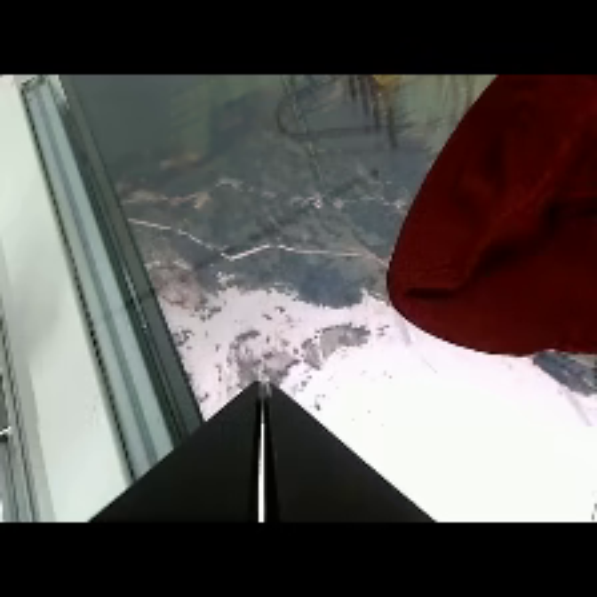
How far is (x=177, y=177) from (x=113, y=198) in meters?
0.080

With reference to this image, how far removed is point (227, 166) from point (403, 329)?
303 millimetres

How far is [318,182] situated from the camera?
2.027 ft

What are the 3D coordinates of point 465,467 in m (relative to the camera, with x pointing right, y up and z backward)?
(0.139, -0.092, -0.414)

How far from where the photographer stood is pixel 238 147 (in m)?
0.691

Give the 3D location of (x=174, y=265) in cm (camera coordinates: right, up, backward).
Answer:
(-8.6, 6.7, -61.7)

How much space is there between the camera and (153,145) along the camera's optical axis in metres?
0.743

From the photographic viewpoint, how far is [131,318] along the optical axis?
59.2cm

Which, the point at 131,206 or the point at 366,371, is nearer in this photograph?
the point at 366,371

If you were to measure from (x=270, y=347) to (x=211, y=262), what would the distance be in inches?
5.04

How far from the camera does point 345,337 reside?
0.503 meters

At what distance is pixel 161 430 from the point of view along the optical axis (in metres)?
0.511

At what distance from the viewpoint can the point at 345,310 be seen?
20.39 inches

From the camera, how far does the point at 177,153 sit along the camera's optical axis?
72.0 centimetres

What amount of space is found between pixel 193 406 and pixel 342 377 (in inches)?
5.05

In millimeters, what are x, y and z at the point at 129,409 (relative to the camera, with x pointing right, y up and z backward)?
(-114, -68, -533)

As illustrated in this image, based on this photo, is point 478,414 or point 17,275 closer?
point 478,414

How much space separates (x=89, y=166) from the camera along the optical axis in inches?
29.89

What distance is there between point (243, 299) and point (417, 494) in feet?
0.777

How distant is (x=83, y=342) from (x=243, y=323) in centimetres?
16.2

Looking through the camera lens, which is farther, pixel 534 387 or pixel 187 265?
pixel 187 265
